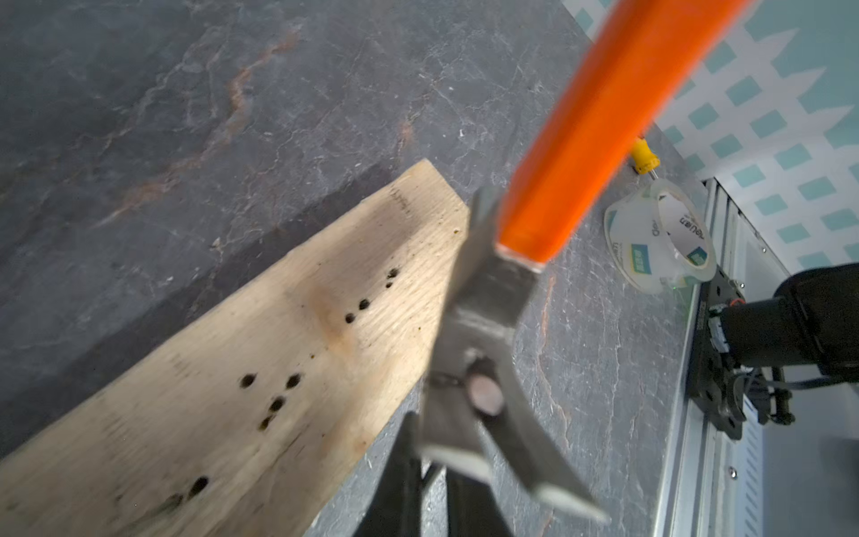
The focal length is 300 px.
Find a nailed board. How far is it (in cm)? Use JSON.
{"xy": [105, 476], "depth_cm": 9.0}
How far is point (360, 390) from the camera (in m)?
0.13
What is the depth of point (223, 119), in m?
0.18
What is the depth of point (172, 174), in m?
0.16
